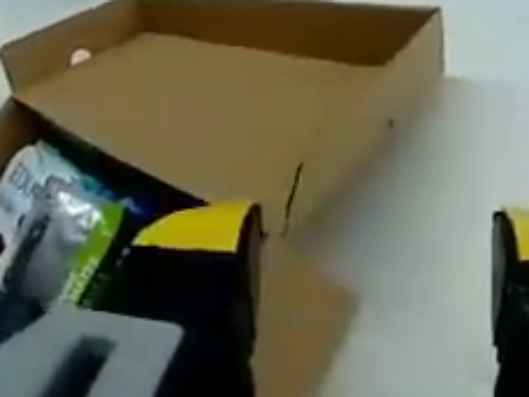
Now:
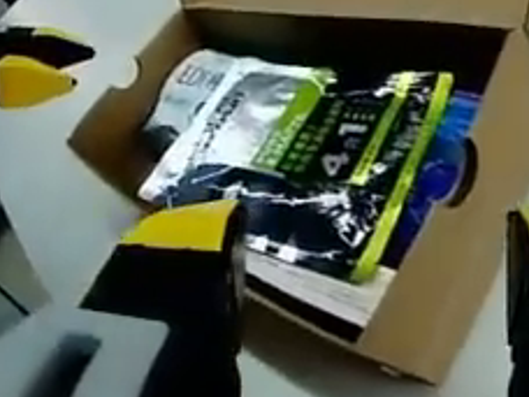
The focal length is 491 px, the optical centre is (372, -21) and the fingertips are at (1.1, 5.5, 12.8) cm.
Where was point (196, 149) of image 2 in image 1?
[13, 273]
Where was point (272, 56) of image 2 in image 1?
[87, 164]
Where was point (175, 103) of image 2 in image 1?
[5, 207]
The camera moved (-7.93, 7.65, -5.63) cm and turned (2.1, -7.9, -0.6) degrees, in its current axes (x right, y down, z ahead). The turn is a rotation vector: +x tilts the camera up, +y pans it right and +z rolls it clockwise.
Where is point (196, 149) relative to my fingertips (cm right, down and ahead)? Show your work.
Same point in image 1: (13, 273)
Lens distortion: too large to triangulate
Depth by eye ≈ 26.9 cm
Right of the camera ≈ -10.6 cm
Down from the camera ≈ 10.3 cm
Offset = (right, down, depth) − fingertips = (-10.6, 10.3, 26.9) − (1.1, 5.5, 12.8) = (-11.7, 4.8, 14.1) cm
Is that point where the fingertips would close? no
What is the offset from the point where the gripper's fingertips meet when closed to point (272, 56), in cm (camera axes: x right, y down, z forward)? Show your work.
Same point in image 1: (87, 164)
Lens distortion: too large to triangulate
Depth by eye ≈ 34.9 cm
Right of the camera ≈ -7.3 cm
Down from the camera ≈ 5.7 cm
Offset = (right, down, depth) − fingertips = (-7.3, 5.7, 34.9) − (1.1, 5.5, 12.8) = (-8.4, 0.2, 22.1) cm
Is that point where the fingertips would close? no
